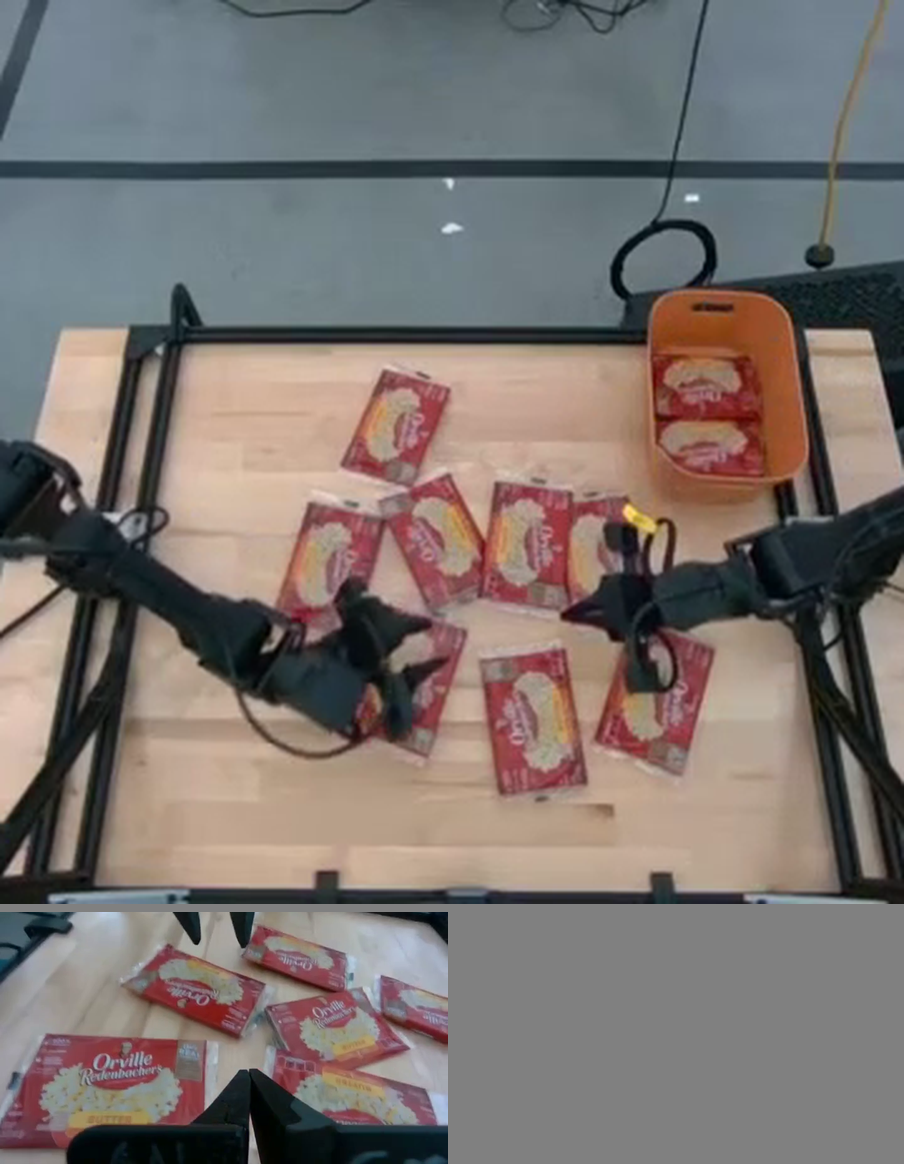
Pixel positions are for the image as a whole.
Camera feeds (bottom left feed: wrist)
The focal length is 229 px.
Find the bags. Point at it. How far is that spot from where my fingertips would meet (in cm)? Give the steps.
Where the fingertips would meet: at (247, 1079), depth ≈ 10.9 cm
Bags: at (119, 1083), depth ≈ 20.6 cm
Forward = object depth − fingertip depth = 20.6 − 10.9 = 9.7 cm
Right of the fingertips ≈ -10.6 cm
Down from the fingertips ≈ 2.1 cm
Distance = √(forward² + right² + down²) = √(9.7² + (-10.6)² + 2.1²) = 14.5 cm
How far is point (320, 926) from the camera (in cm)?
45.4
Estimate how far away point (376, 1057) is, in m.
0.271
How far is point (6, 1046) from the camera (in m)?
0.229
